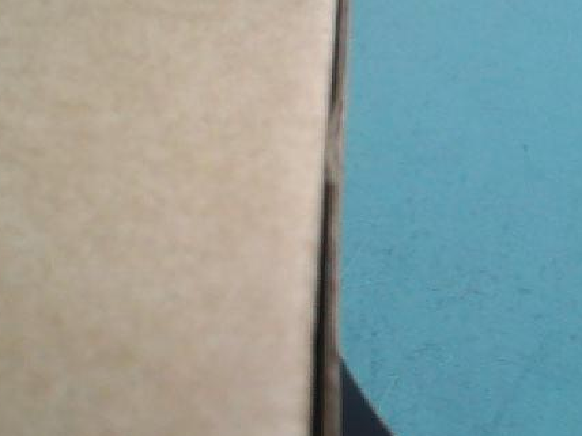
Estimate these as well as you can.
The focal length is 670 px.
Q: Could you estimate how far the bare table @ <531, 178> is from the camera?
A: 12.1 in.
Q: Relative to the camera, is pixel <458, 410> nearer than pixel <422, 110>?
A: Yes.
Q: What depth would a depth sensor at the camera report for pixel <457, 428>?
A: 10.2 in.
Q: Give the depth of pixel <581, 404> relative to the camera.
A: 10.5 in.
